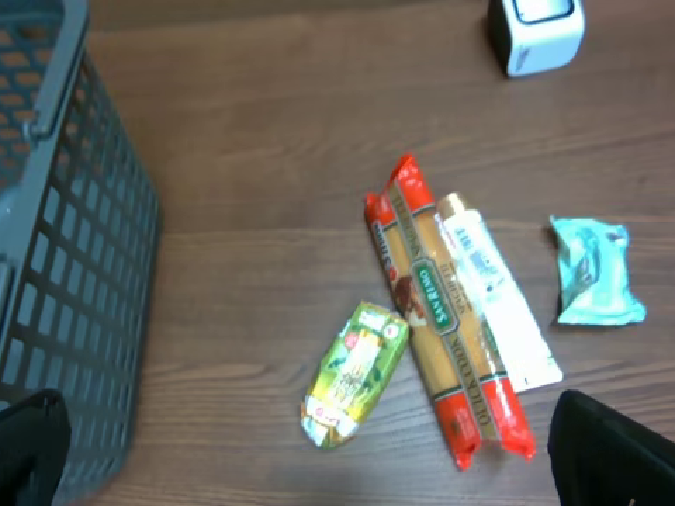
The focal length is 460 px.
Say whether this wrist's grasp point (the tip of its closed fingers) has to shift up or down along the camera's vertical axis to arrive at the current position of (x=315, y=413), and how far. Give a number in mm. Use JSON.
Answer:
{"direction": "down", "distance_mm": 118}

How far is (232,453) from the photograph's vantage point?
452 millimetres

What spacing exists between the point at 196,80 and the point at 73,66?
380mm

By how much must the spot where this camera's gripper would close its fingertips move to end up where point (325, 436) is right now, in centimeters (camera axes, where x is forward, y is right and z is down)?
(33.3, -0.3, 13.8)

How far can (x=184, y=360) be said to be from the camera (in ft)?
1.61

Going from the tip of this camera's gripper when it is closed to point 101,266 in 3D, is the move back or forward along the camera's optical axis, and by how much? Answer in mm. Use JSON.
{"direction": "forward", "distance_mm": 277}

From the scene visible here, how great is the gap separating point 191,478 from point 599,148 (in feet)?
1.96

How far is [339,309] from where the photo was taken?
0.51m

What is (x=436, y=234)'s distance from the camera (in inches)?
18.85

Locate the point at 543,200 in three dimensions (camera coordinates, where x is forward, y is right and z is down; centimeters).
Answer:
(55.2, 23.9, -6.1)

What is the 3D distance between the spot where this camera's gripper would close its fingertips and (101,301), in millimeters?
336

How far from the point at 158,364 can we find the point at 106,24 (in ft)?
1.90

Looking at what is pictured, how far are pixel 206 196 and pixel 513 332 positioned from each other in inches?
15.35

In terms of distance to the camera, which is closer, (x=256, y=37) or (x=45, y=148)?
(x=45, y=148)

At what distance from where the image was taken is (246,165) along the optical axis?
1.941 ft

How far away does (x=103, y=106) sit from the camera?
38.9 cm

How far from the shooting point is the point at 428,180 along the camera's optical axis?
570mm

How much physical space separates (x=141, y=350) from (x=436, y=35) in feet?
1.90

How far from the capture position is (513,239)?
0.53 metres

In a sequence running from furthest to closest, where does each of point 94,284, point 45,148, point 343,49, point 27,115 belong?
point 343,49, point 27,115, point 94,284, point 45,148

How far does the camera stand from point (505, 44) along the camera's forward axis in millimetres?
606

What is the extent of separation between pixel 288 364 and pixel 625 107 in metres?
0.52

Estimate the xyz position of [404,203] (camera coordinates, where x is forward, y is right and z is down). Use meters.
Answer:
(0.497, 0.070, -0.053)

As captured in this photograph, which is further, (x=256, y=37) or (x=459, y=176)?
(x=256, y=37)

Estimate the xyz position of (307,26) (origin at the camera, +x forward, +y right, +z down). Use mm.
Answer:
(690, -47, -344)

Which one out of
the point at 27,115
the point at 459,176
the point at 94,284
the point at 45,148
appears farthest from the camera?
the point at 459,176

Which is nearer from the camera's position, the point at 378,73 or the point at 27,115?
the point at 27,115
